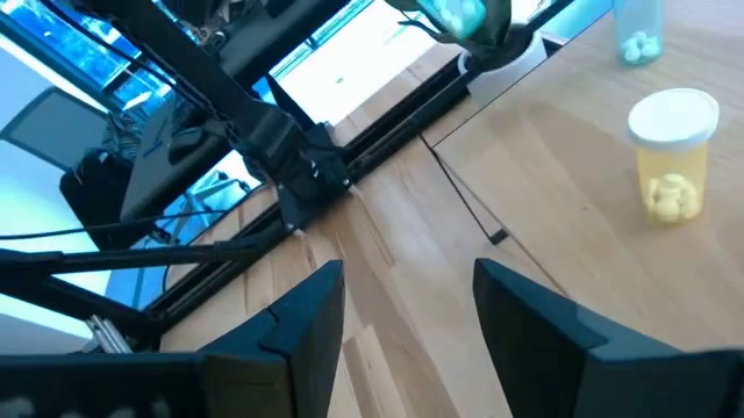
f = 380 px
If a flash went off at the camera, which object would its light reach last, the cap seen at (672, 120) or the bottle seen at (639, 17)?
(a) the bottle
(b) the cap

a

Which side edge of the frame is the bottle seen at (639, 17) closest to: left or right?
(a) left
(b) right

b

Suppose a depth-based mist overlay is applied to the picture. Which of the bottle seen at (639, 17) or the cap seen at (672, 120) would be hidden more by the mist?
(a) the cap
(b) the bottle

b

